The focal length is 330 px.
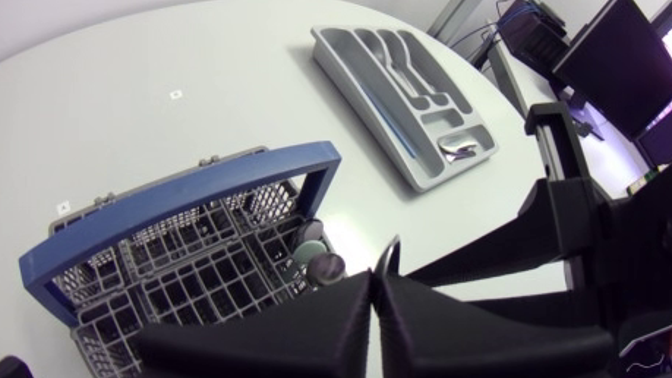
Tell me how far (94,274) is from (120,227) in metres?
0.12

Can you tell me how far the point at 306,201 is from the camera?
0.26m

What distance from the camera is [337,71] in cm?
55.3

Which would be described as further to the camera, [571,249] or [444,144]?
[444,144]

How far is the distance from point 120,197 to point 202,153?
0.19 metres

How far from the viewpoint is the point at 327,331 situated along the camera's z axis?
54 millimetres

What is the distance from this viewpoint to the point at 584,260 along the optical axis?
102mm

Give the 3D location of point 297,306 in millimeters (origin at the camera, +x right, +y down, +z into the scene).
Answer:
(-9, 26, 70)

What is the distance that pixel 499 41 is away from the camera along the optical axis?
3.831 feet

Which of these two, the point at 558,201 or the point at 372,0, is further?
the point at 372,0

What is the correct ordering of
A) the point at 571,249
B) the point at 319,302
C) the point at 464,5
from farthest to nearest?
the point at 464,5 > the point at 571,249 > the point at 319,302

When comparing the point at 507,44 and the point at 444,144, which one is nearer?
the point at 444,144

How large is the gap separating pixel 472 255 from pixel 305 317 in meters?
0.08

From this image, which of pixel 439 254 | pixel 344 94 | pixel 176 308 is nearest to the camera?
pixel 176 308

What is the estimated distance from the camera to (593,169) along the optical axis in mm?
924

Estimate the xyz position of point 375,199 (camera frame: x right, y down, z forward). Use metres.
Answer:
(0.057, 0.016, 0.479)

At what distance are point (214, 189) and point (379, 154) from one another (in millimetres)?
400

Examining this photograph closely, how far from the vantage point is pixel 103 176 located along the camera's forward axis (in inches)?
13.48

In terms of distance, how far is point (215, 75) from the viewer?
0.49m

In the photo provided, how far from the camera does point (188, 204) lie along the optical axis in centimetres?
14.9

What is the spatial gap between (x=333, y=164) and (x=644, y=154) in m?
1.70

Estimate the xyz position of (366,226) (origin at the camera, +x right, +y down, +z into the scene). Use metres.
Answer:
(0.041, 0.051, 0.448)

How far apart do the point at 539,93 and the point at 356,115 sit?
2.946 feet
